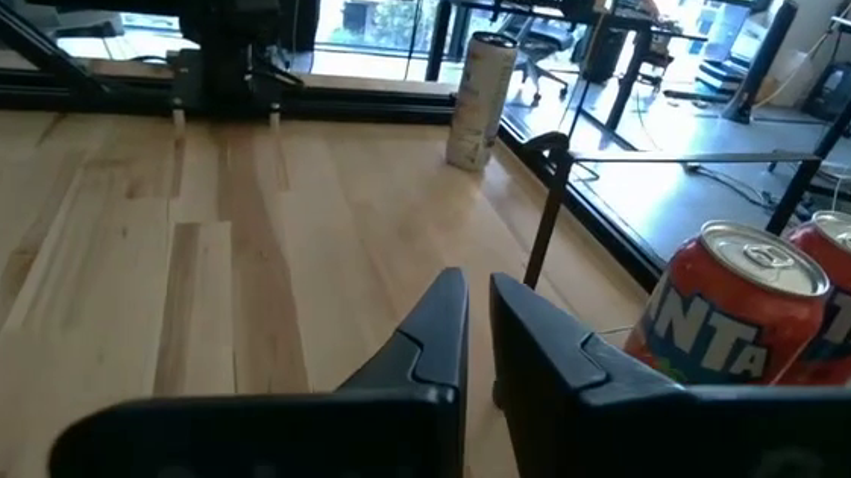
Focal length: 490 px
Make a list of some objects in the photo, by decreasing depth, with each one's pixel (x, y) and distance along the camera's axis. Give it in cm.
1. black office chair: [537, 40]; 365.8 cm
2. white beverage can: [490, 61]; 54.3 cm

